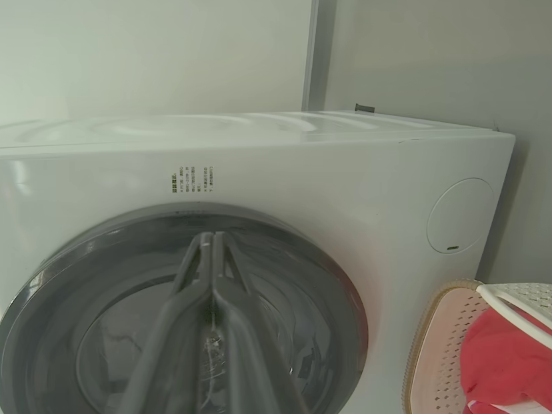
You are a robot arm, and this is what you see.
### For this image, determine the depth of the basket near (429,369).
50.5 centimetres

### How far is the garment near (521,361) from the basket near (429,369)?
15.4 centimetres

### I want to know how far the garment near (521,361) is from the camera.
37.5 centimetres

### what depth is the point at (379,187) at
44.9 centimetres

